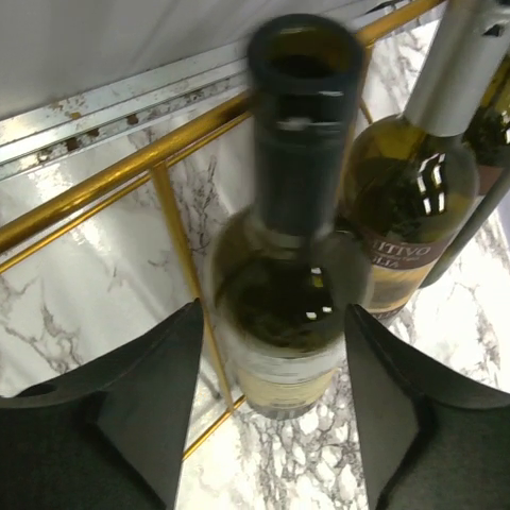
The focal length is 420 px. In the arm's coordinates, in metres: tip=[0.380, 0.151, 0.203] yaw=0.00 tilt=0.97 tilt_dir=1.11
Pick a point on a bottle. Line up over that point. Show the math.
Bottle: at (289, 296)
Spot straight below the gripper: (249, 306)
Offset right in the image ≈ 0.011 m
Offset up in the image ≈ 0.004 m
Image right, in the arm's axes = (cos(yaw), sin(yaw)) = (cos(0.00), sin(0.00)) = (1.000, 0.000)
Image up, in the arm's axes = (-sin(yaw), cos(yaw)) = (0.000, 1.000)
Move = offset right * image right + offset up * image up = 0.011 * (1.000, 0.000) + 0.004 * (0.000, 1.000) = (0.011, 0.004) m
Target = tip + move = (0.380, 0.151) + (0.011, 0.004) = (0.391, 0.155) m
Distance to move = sqrt(0.011^2 + 0.004^2) = 0.012 m
Already lined up (within 0.02 m)? 0.012 < 0.02, so yes
